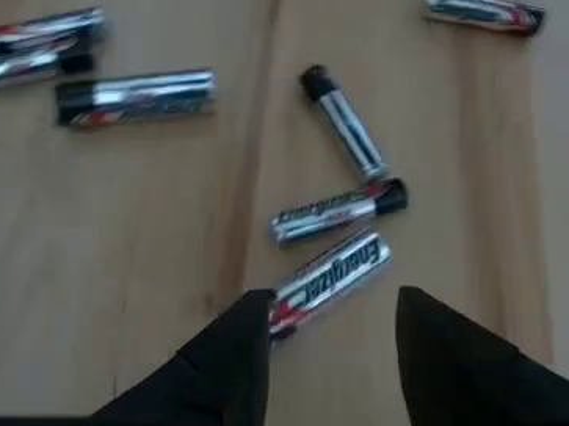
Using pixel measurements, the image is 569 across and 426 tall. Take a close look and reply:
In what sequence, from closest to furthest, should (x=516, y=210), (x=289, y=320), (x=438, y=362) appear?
(x=438, y=362), (x=289, y=320), (x=516, y=210)

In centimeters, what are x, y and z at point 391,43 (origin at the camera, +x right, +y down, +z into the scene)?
(3.8, -6.2, 18.8)

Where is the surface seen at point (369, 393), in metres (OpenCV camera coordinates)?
(0.023, 0.050, 0.142)

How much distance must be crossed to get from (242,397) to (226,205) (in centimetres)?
9.3

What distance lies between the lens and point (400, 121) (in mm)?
176

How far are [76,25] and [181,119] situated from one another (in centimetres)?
4.8

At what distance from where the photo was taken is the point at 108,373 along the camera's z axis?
139 mm

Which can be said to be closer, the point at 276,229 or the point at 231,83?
the point at 276,229

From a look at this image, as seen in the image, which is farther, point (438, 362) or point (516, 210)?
point (516, 210)

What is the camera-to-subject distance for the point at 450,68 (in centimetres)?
18.5

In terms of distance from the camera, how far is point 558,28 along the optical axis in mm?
196

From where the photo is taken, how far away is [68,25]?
0.561ft

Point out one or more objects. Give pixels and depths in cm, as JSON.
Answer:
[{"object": "batteries", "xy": [326, 277], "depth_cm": 14.6}]

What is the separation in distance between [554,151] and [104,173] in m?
0.149

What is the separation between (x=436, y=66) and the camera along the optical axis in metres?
0.185

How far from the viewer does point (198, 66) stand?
0.178 meters

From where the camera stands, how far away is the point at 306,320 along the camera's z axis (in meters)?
0.146

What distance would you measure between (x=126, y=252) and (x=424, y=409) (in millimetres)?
99
